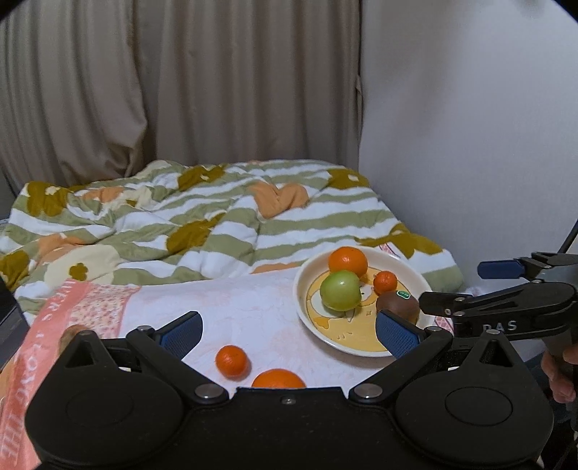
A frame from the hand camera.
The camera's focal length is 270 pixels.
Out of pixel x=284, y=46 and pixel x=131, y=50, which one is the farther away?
Pixel x=284, y=46.

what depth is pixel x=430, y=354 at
Approx. 77 mm.

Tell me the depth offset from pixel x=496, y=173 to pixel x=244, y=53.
Approx. 444 mm.

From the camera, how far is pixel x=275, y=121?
Approx. 1309 mm.

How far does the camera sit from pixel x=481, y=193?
Approx. 659 mm.

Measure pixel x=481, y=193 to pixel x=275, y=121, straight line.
Approx. 1060 mm.

